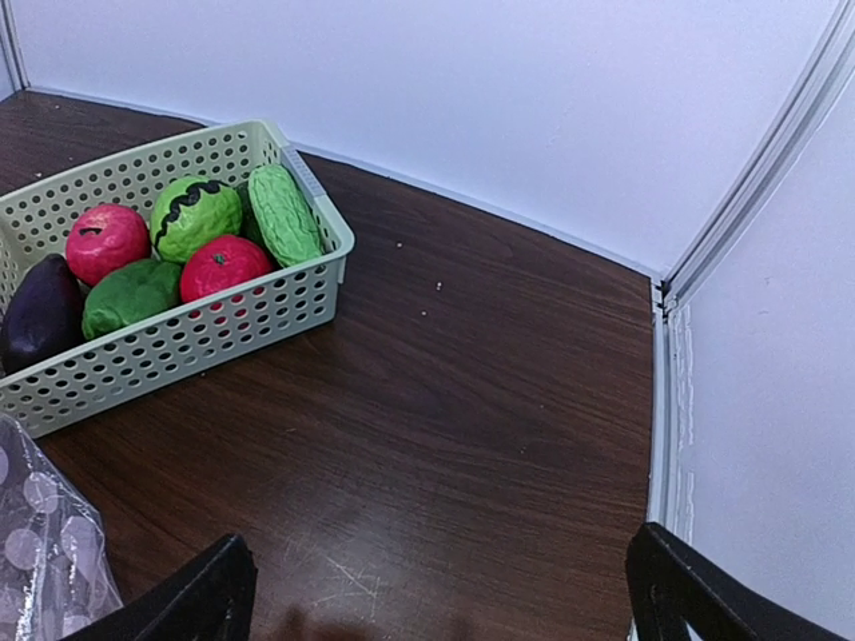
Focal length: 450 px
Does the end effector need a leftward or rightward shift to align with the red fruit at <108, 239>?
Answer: left
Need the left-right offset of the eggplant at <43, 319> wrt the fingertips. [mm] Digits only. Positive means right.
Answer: -262
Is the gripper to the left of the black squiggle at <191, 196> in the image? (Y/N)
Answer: N.
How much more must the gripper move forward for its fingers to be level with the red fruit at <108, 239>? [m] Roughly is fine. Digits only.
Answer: 0.22
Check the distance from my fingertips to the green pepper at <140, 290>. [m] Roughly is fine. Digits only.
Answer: 0.27
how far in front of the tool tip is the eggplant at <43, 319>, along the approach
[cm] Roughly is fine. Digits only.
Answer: 14
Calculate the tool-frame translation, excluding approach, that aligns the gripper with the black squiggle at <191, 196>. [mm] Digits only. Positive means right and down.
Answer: -185, -50
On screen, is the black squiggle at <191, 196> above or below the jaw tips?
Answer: Above.
